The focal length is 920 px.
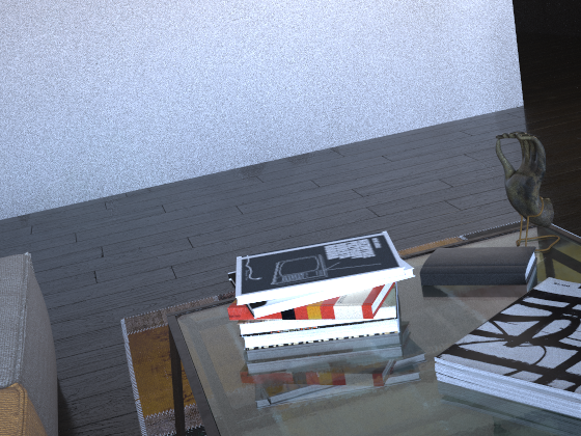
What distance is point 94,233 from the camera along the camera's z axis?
3860 millimetres

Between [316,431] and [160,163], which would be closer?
[316,431]

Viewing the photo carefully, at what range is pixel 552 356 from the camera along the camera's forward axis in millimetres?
1211

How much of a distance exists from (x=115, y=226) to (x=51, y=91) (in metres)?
0.83

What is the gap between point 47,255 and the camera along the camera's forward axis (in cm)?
365

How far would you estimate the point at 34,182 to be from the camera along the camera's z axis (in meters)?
4.37

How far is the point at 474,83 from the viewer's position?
4802 mm

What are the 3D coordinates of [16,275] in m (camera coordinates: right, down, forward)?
(-0.67, 0.14, 2.25)

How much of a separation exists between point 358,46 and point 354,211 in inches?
53.4

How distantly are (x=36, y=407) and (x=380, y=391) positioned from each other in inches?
31.2

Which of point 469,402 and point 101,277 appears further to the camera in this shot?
point 101,277

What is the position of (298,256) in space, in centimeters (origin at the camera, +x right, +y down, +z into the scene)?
(1, 7, 156)

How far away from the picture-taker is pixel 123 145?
4.43 m

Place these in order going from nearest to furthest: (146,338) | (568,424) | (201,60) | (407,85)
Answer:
(568,424) → (146,338) → (201,60) → (407,85)

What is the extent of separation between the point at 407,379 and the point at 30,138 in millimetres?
3384

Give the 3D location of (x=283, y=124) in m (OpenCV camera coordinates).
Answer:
(-0.03, -0.47, 4.60)

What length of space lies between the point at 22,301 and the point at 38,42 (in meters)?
2.42

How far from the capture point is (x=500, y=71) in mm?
4822

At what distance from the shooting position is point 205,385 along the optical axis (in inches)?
54.0

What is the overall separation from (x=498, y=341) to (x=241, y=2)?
339 cm

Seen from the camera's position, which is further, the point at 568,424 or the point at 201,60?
the point at 201,60

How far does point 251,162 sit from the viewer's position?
15.1 feet

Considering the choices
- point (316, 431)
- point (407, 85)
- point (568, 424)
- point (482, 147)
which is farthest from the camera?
point (407, 85)
